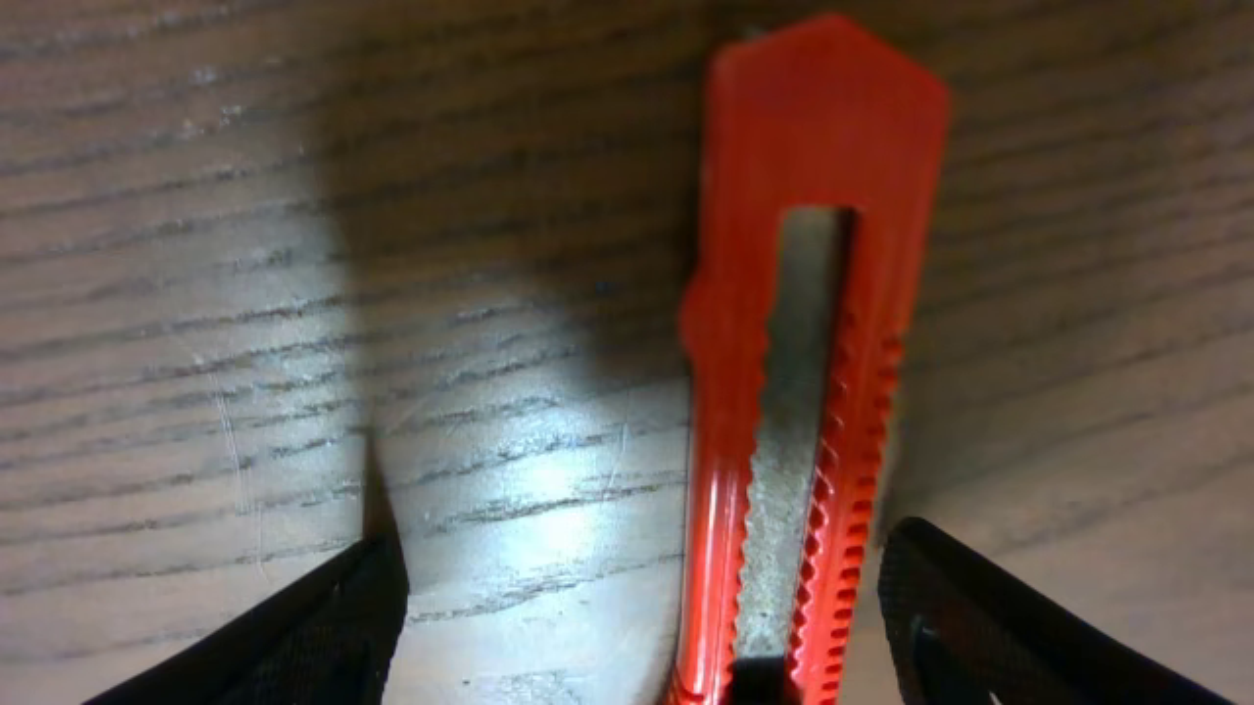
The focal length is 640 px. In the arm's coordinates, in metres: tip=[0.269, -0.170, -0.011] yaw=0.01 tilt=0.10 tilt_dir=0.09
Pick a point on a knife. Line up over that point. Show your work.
Knife: pixel (794, 373)
Where the gripper would land: (617, 564)
Gap right in the image ≈ 0.022 m
Gap up in the image ≈ 0.034 m
Image right, in the arm's axes = (cos(yaw), sin(yaw)) = (cos(0.01), sin(0.01)) = (1.000, 0.010)
Image up, in the arm's axes = (-sin(yaw), cos(yaw)) = (-0.010, 1.000)
Move = gap right × image right + gap up × image up = 0.022 × (1.000, 0.010) + 0.034 × (-0.010, 1.000) = (0.022, 0.034) m
Goal = tip + move = (0.269, -0.170) + (0.022, 0.034) = (0.291, -0.136) m
Length of the move = √(0.022² + 0.034²) = 0.040 m
Lined up before moving (within 0.02 m)? 0.040 ≥ 0.02, so no
